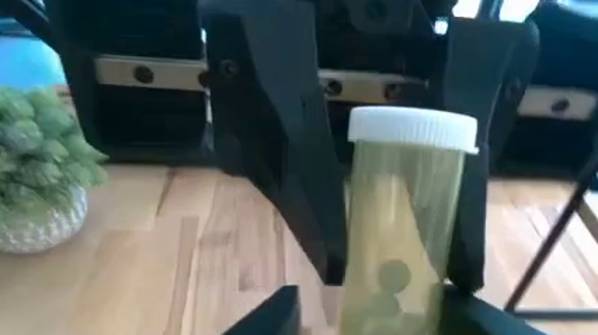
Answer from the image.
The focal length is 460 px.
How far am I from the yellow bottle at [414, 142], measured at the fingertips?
My estimate: 4.1 cm.

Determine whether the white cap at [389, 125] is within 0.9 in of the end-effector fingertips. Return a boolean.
false

